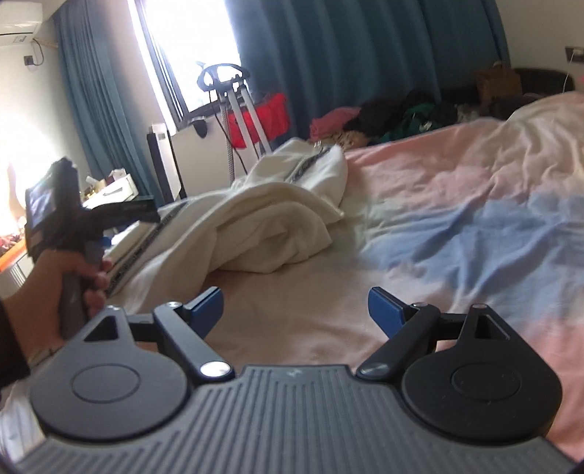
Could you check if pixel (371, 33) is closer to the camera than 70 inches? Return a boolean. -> true
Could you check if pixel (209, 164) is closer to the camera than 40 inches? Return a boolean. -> false
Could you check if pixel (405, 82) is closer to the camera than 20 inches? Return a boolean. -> false
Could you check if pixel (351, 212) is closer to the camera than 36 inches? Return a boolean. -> true
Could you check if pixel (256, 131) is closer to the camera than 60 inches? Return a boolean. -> true
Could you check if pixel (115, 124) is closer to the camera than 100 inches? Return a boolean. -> true
